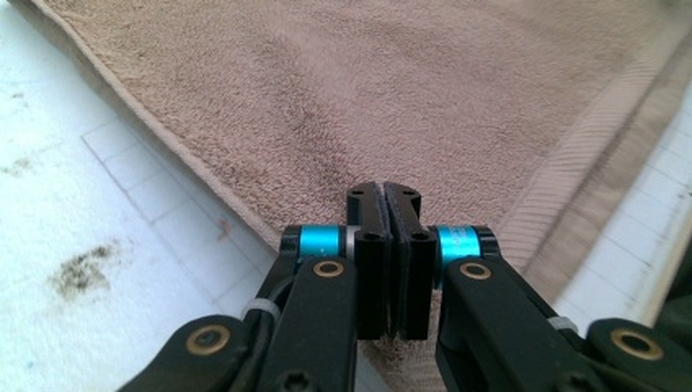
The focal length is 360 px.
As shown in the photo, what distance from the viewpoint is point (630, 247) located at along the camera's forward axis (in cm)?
15.7

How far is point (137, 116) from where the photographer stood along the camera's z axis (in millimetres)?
175

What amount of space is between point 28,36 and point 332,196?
0.761ft

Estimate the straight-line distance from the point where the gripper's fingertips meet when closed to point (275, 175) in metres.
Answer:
0.064

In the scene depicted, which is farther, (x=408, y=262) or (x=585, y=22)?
(x=585, y=22)

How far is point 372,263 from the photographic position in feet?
0.265

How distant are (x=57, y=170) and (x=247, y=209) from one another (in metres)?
0.103

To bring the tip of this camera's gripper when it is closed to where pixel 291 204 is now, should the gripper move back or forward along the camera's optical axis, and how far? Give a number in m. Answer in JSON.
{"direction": "forward", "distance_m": 0.032}

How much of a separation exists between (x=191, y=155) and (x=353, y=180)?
75 mm

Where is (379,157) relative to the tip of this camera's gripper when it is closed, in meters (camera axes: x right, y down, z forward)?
(0.006, -0.026, 0.056)

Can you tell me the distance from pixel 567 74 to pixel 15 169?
30.5 centimetres

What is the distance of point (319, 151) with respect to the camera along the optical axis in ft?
0.553

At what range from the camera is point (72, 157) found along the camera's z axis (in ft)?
0.562

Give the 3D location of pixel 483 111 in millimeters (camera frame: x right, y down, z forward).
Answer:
(76, -47, 195)

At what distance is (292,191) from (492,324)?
108 millimetres

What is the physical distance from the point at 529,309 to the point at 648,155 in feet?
0.612

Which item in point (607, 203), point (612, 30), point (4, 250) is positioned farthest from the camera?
point (612, 30)

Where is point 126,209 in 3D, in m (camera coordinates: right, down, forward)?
(-0.098, 0.006, 0.156)

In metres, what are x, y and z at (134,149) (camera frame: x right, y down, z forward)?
(-0.106, -0.023, 0.176)

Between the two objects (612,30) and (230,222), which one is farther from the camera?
(612,30)

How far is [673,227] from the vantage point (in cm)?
16.4

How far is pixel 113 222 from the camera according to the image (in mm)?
153

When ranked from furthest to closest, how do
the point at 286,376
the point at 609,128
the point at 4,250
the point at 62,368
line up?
the point at 609,128 → the point at 4,250 → the point at 62,368 → the point at 286,376

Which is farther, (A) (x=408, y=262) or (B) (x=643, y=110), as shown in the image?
(B) (x=643, y=110)

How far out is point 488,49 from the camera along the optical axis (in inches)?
8.97

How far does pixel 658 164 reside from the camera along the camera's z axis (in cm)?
18.6

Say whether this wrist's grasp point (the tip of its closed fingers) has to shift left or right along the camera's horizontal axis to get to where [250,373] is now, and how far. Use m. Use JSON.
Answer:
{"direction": "left", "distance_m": 0.024}
